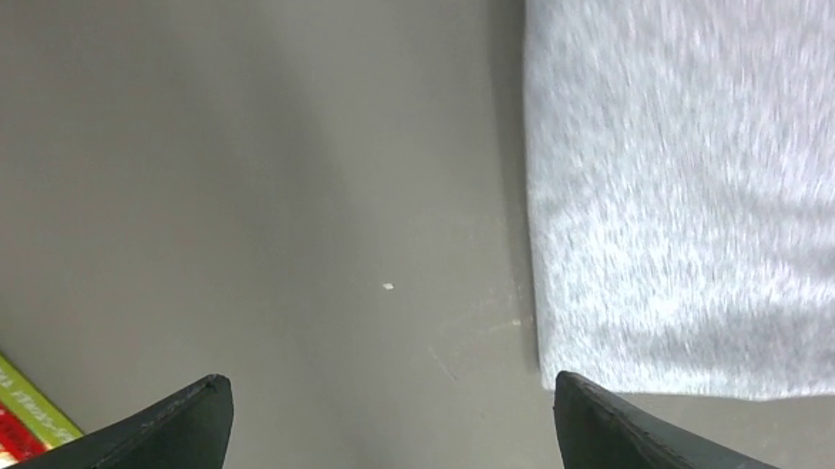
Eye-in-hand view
Input: Estimate how much forward motion is left before the fingertips come level with the grey cloth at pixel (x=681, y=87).
Output: About 13.1 centimeters
Input: On which side, left or right, of the fingers is the grey cloth?
Output: Right
